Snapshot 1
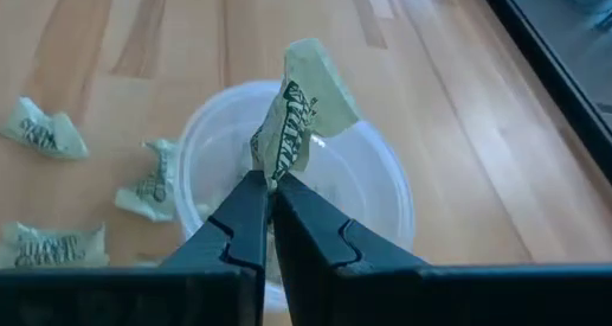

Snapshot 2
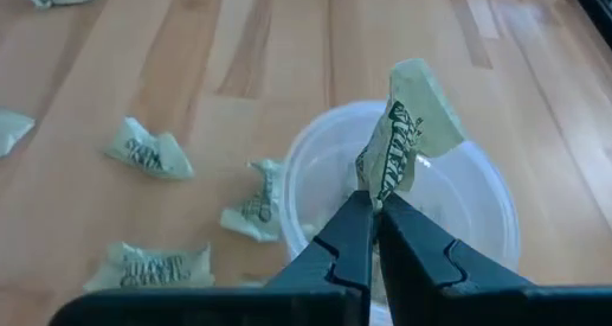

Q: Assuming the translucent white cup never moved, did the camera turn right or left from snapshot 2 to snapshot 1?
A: Right
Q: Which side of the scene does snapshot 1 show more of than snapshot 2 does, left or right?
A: Right
